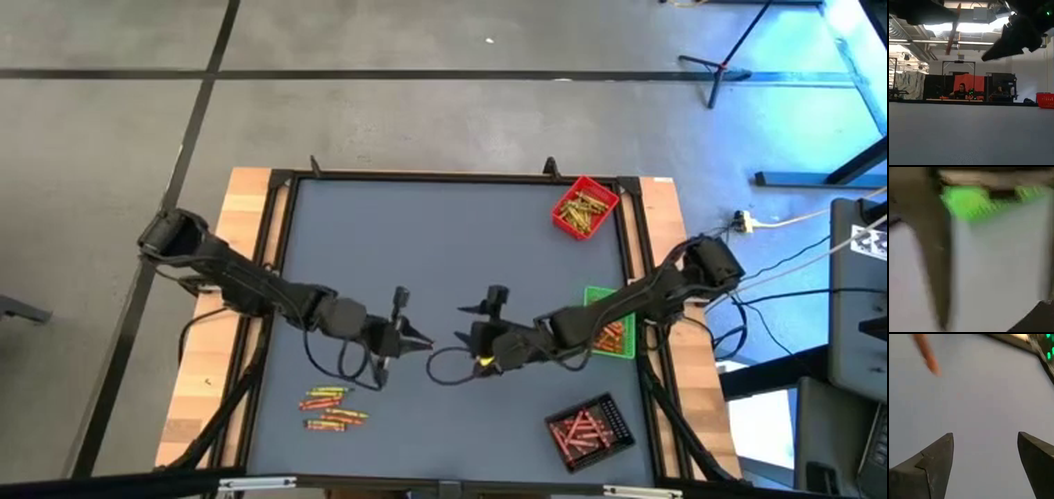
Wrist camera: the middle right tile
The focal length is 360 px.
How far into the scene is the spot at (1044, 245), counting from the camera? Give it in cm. 39.8
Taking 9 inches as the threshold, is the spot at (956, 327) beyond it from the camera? yes
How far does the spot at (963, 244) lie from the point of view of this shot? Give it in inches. 19.4
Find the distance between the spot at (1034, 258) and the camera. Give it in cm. 39.2
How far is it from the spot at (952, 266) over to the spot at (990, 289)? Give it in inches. 8.4
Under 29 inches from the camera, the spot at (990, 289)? yes
